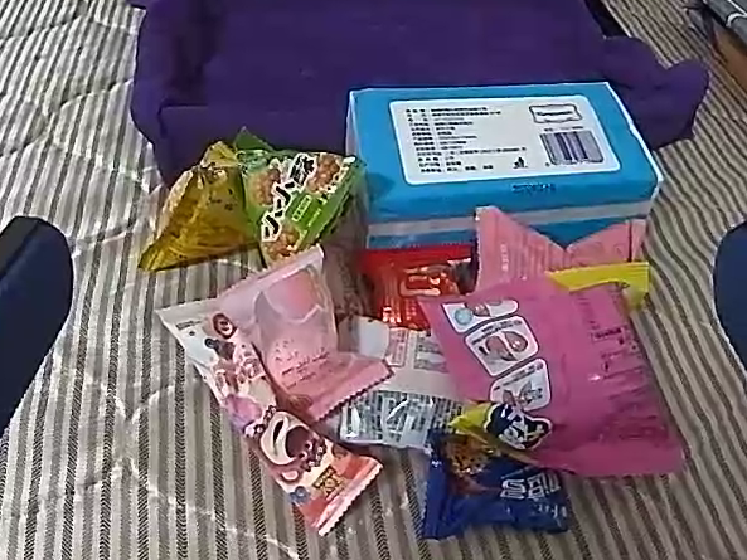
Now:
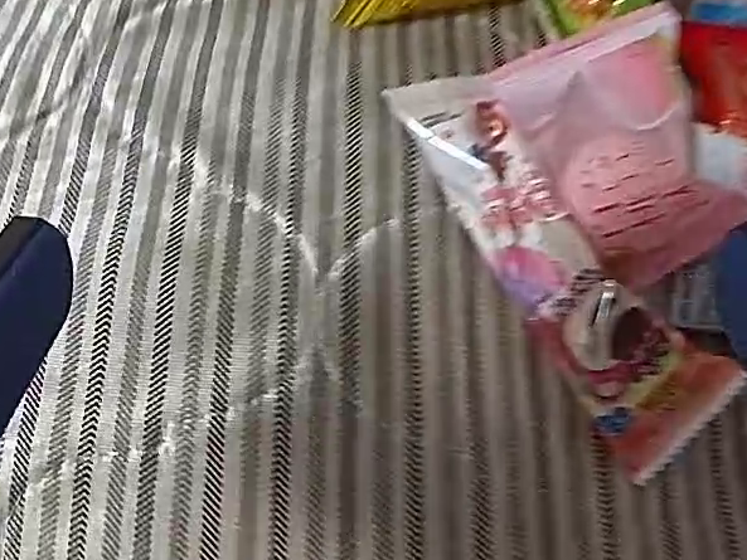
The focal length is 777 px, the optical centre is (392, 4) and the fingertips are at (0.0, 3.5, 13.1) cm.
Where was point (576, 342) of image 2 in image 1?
[267, 448]
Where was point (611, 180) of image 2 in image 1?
[288, 355]
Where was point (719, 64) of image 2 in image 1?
[385, 275]
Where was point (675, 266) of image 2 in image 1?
[337, 403]
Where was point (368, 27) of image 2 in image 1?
[160, 270]
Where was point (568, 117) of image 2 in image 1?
[263, 319]
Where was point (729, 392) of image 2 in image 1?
[370, 478]
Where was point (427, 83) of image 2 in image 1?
[188, 304]
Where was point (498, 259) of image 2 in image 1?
[224, 403]
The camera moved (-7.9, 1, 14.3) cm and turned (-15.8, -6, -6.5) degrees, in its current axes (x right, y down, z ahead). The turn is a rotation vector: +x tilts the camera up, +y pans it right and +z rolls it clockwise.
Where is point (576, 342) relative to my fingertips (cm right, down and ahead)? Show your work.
Same point in image 1: (267, 448)
Lens distortion: too large to triangulate
Depth ≈ 17.2 cm
Right of the camera ≈ 4.5 cm
Down from the camera ≈ 8.2 cm
From the fingertips = (right, down, depth) − fingertips = (4.5, 8.2, 17.2) − (0.0, 3.5, 13.1) = (4.5, 4.7, 4.1) cm
If I closed now, would that point be between the fingertips? no
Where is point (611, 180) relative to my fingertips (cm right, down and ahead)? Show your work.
Same point in image 1: (288, 355)
Lens distortion: too large to triangulate
Depth ≈ 19.5 cm
Right of the camera ≈ 5.8 cm
Down from the camera ≈ 4.6 cm
From the fingertips = (right, down, depth) − fingertips = (5.8, 4.6, 19.5) − (0.0, 3.5, 13.1) = (5.8, 1.1, 6.4) cm
If I closed now, would that point be between the fingertips? no
